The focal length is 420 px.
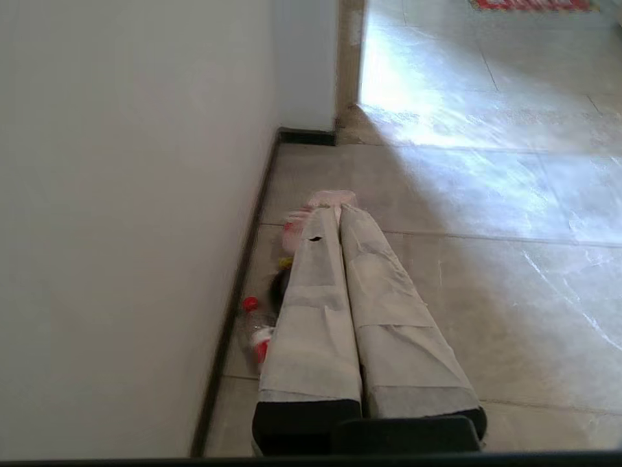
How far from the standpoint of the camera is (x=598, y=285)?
0.94m

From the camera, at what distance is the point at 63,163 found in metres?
0.33

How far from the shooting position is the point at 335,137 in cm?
132.5

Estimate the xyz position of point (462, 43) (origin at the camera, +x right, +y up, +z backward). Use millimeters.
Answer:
(650, 821, -1859)

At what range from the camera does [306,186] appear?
118.5 centimetres

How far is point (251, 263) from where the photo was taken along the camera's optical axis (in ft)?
3.25

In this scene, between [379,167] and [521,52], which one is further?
[521,52]

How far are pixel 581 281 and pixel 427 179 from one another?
1.476 feet

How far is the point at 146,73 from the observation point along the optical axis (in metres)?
0.45

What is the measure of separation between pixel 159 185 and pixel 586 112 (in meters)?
1.48

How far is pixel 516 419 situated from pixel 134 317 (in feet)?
2.15

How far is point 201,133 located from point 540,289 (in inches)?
30.46

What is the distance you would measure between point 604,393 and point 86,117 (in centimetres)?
91.2

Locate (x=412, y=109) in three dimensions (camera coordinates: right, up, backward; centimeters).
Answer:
(34.3, 42.0, -146.5)

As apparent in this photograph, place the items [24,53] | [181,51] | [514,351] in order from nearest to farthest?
[24,53] → [181,51] → [514,351]

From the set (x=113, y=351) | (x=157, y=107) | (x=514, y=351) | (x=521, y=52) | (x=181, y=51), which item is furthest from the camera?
(x=521, y=52)

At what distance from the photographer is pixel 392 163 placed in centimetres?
125.6

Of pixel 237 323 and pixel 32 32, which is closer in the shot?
pixel 32 32

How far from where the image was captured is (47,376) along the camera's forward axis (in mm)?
322

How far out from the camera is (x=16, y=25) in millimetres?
274

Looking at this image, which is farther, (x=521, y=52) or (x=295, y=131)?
(x=521, y=52)

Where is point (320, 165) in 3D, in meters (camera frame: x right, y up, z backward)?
(0.025, 0.200, -1.257)

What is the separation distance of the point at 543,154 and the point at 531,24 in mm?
1084
